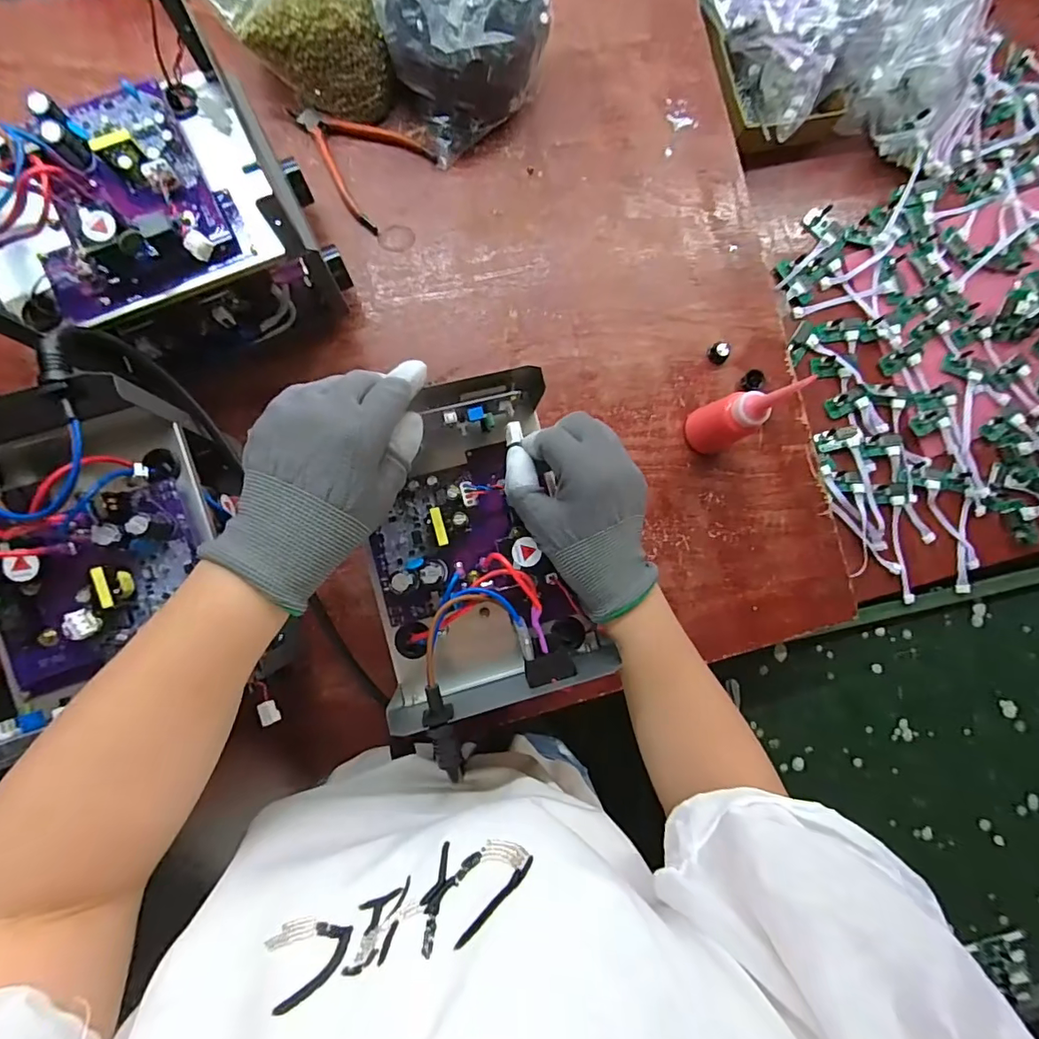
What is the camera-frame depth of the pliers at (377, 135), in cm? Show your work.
Edge pixels: (292, 114), (436, 161)
Actual size across the line of sight ≈ 15.3 cm
Apparent size = sqrt((436 - 292)^2 + (161 - 114)^2) = 151 px
Focal length ≈ 510 px
Depth = focal length * actual size / apparent size = 510 * 15.3 / 151 = 51.7 cm
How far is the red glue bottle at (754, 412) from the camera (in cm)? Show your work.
Edge pixels: (686, 442), (816, 378)
Actual size across the line of sight ≈ 13.6 cm
Apparent size = sqrt((816 - 686)^2 + (442 - 378)^2) = 145 px
Depth = focal length * actual size / apparent size = 510 * 13.6 / 145 = 47.8 cm
